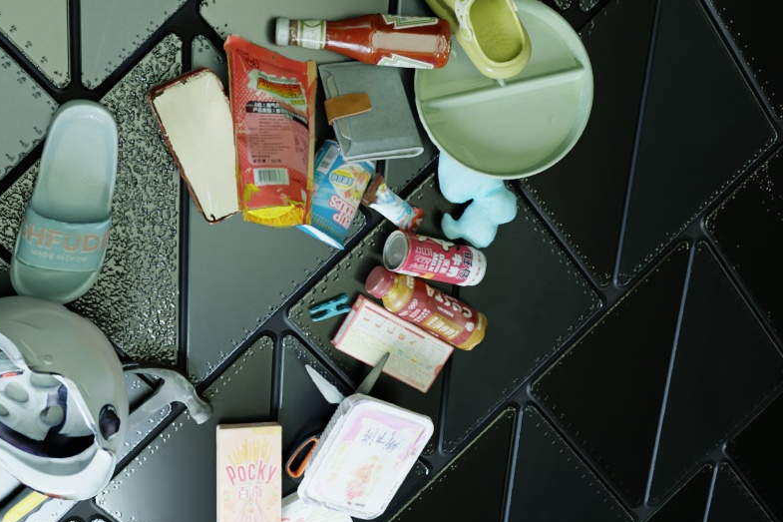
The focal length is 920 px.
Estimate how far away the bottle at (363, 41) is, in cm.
108.1
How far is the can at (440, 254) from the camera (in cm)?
120.1
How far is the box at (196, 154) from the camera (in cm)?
106.9
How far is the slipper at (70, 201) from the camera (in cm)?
104.8
